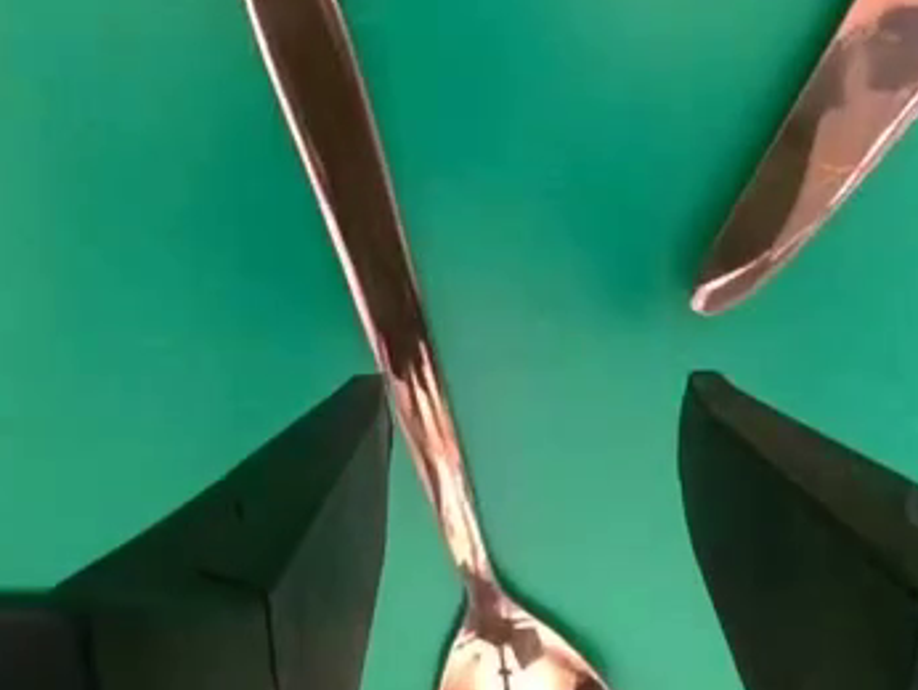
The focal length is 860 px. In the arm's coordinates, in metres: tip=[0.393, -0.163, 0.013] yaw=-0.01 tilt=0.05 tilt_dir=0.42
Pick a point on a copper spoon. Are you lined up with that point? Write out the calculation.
Copper spoon: pixel (372, 285)
Where the gripper would land: (511, 358)
Offset right in the picture ~ -0.019 m
Offset up in the picture ~ 0.012 m
Picture right, in the arm's axes = (cos(yaw), sin(yaw)) = (cos(-0.01), sin(-0.01)) = (1.000, -0.010)
Picture up, in the arm's axes = (-sin(yaw), cos(yaw)) = (0.010, 1.000)
Move = offset right * picture right + offset up * picture up = -0.019 * (1.000, -0.010) + 0.012 * (0.010, 1.000) = (-0.019, 0.012) m
Goal = tip + move = (0.393, -0.163) + (-0.019, 0.012) = (0.374, -0.151) m
Length of the move = sqrt((-0.019)**2 + 0.012**2) = 0.022 m
Lined up (within 0.02 m)? 0.022 >= 0.02, so no
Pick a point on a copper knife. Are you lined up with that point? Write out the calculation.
Copper knife: pixel (916, 33)
Where the gripper would land: (511, 358)
Offset right in the picture ~ 0.051 m
Offset up in the picture ~ 0.045 m
Picture right, in the arm's axes = (cos(yaw), sin(yaw)) = (cos(-0.01), sin(-0.01)) = (1.000, -0.010)
Picture up, in the arm's axes = (-sin(yaw), cos(yaw)) = (0.010, 1.000)
Move = offset right * picture right + offset up * picture up = 0.051 * (1.000, -0.010) + 0.045 * (0.010, 1.000) = (0.051, 0.044) m
Goal = tip + move = (0.393, -0.163) + (0.051, 0.044) = (0.444, -0.119) m
Length of the move = sqrt(0.051**2 + 0.044**2) = 0.067 m
Lined up (within 0.02 m)? 0.067 >= 0.02, so no
